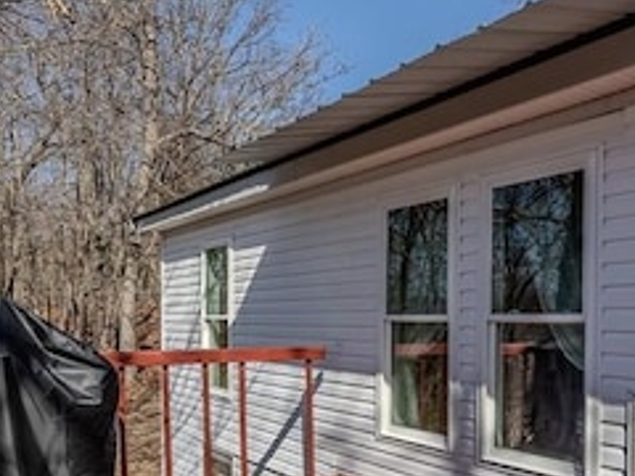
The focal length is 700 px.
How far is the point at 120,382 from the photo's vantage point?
348 cm

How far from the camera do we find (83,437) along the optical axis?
3.19 m

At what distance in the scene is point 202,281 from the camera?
761cm

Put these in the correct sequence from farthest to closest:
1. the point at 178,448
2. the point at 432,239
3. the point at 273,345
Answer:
the point at 178,448, the point at 273,345, the point at 432,239

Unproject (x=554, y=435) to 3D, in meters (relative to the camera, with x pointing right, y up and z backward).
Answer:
(1.20, -1.00, -3.33)

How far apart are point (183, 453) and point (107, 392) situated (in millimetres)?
5102

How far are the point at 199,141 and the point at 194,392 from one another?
6121mm

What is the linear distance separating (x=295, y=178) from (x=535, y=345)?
91.6 inches

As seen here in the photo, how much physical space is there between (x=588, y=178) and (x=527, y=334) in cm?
86

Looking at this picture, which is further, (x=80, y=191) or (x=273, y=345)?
(x=80, y=191)

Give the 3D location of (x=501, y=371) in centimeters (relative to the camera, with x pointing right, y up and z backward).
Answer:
(101, -73, -367)

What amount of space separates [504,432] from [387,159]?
6.06 feet

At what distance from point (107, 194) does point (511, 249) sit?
33.3 feet

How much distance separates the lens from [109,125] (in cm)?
1235

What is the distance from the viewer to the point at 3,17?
4.70 m

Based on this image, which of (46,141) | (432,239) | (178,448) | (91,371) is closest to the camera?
(91,371)

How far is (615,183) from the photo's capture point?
10.1 feet

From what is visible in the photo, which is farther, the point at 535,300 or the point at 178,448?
the point at 178,448

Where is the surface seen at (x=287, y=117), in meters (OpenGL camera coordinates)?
(-0.47, 2.15, -13.65)

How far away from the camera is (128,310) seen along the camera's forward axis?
40.9 ft

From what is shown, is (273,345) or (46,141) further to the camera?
(46,141)

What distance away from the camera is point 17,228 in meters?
11.9

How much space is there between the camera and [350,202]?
5.07 m
